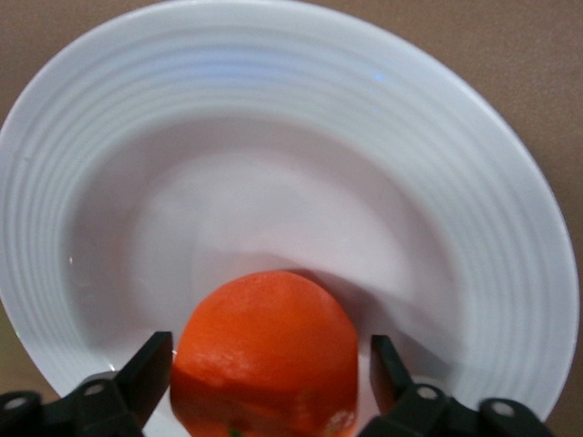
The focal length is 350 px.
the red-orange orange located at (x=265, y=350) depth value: 11.7 cm
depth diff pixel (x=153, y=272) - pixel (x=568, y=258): 6.1 cm
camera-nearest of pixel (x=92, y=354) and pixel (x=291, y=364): pixel (x=291, y=364)
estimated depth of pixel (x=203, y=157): 12.7 cm
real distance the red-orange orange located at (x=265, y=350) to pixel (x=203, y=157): 7.1 cm
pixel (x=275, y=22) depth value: 9.3 cm
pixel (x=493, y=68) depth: 11.1 cm
